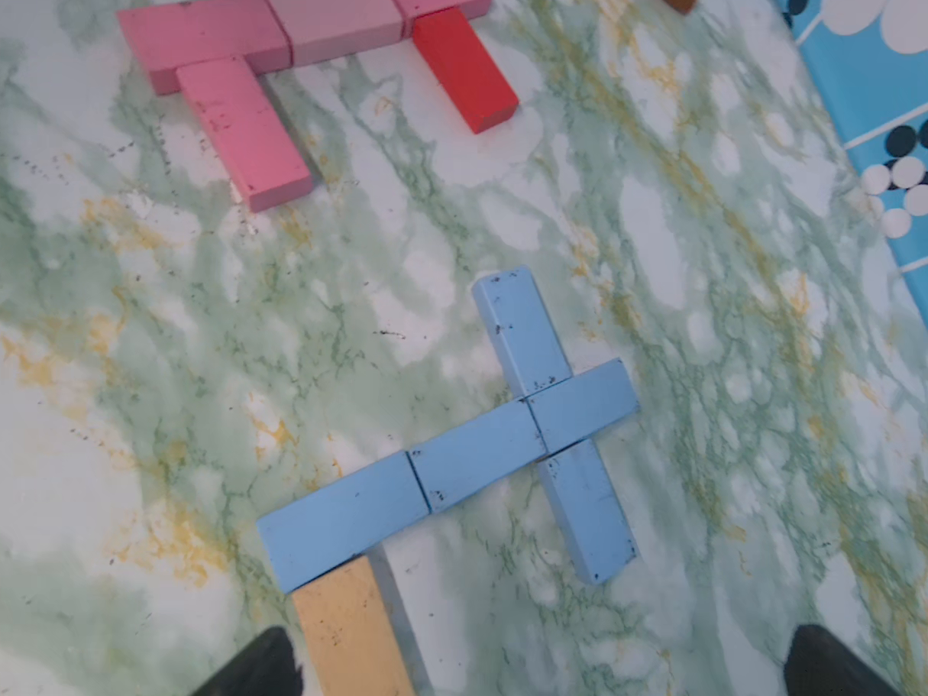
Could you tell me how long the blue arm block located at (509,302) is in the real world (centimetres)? Maybe 5.9 cm.
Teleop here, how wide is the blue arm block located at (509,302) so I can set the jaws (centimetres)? Something like 3.3 cm.
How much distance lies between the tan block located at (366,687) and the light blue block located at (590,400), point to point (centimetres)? About 15.3 cm.
